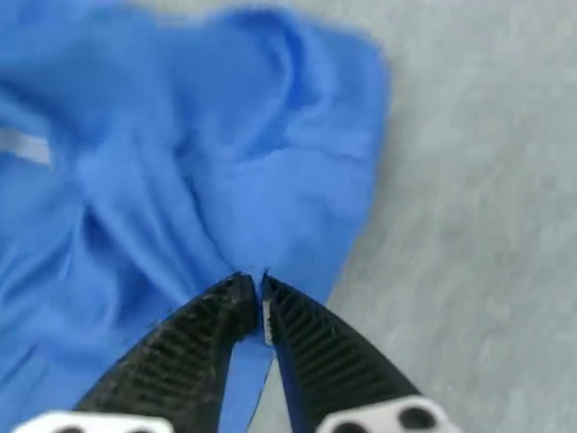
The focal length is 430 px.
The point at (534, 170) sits 237 millimeters from the camera.
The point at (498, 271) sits 236 millimeters from the camera.
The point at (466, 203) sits 233 millimeters from the camera.
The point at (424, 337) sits 233 millimeters from the camera.
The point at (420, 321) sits 232 millimeters from the camera.
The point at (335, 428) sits 75 millimeters from the camera.
